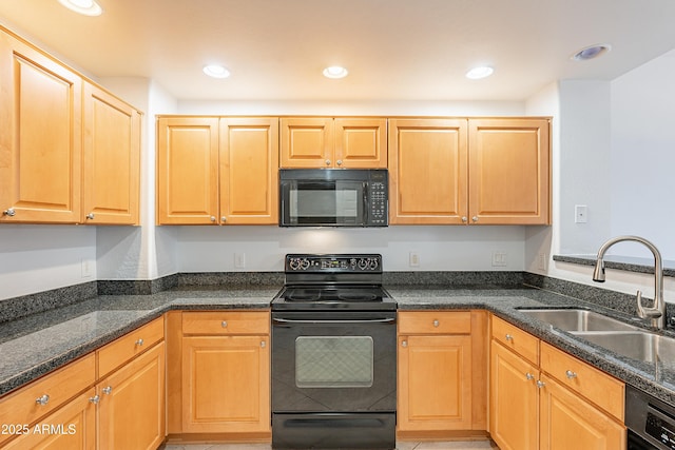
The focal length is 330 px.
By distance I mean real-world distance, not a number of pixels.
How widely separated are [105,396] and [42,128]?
1180 millimetres

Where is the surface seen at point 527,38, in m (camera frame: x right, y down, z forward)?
(1.00, -0.98, 1.74)

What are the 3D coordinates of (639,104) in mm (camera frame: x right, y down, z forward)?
(2443, -972, 2680)

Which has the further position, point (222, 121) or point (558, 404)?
point (222, 121)

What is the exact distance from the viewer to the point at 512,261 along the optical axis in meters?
2.63

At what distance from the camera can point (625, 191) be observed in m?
2.67

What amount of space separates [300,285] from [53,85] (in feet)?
5.90

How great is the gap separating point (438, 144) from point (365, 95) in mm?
666

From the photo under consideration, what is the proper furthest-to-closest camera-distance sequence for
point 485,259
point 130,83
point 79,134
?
point 485,259, point 130,83, point 79,134

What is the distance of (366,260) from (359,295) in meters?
0.39

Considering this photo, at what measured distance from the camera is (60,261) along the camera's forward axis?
1907 millimetres

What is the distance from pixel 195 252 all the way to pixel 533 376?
233 cm

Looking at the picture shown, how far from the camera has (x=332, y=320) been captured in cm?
199

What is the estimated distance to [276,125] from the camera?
228 centimetres

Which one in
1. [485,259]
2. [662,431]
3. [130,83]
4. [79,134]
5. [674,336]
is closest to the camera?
[662,431]

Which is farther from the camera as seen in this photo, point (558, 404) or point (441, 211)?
point (441, 211)

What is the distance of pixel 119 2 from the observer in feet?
4.78

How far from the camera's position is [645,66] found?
107 inches

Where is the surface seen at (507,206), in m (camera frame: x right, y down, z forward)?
(1.20, -0.13, 2.33)

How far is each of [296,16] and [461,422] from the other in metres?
2.43

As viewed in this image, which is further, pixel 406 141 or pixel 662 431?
pixel 406 141

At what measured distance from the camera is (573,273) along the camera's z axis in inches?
83.1

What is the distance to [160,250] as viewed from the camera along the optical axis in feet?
7.67
